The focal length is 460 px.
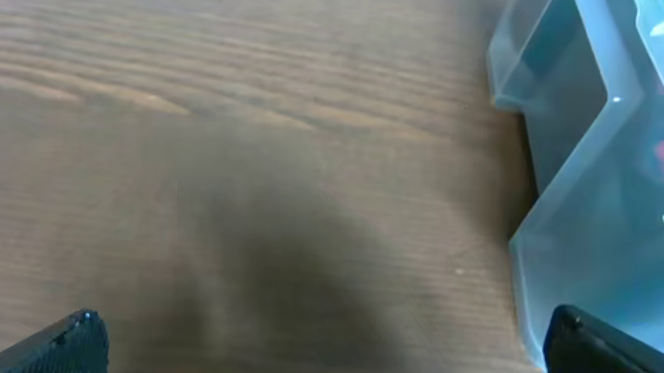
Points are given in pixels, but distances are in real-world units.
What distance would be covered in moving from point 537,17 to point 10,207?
0.295m

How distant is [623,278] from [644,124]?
0.055 metres

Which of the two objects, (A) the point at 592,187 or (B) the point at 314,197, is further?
(B) the point at 314,197

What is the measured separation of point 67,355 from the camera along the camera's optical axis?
81 millimetres

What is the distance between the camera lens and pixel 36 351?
0.239ft

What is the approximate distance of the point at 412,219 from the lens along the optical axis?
0.814ft

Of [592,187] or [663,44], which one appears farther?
[592,187]

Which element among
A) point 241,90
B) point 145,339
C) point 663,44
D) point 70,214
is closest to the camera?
point 663,44

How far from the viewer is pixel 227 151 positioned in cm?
25.2

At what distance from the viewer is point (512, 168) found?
0.925 feet

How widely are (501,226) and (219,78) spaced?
18.7 centimetres

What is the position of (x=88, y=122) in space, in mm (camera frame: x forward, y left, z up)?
(246, 134, 35)

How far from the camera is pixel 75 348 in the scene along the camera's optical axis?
0.275 feet

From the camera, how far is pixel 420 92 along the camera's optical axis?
1.004 feet

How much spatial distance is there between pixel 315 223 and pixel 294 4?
0.605 ft

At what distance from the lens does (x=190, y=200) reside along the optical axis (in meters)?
0.231

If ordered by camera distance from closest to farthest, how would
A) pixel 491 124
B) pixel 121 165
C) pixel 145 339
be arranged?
pixel 145 339 < pixel 121 165 < pixel 491 124

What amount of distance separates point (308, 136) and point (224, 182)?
5.7 cm

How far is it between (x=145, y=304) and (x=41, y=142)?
0.109 meters

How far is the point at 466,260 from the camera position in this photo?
0.240 metres

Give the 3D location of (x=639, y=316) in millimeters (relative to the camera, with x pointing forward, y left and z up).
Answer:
(161, -104, -44)

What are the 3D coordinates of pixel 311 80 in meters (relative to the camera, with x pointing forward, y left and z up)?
(0.294, 0.013, 0.069)

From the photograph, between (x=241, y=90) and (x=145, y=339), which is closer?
(x=145, y=339)
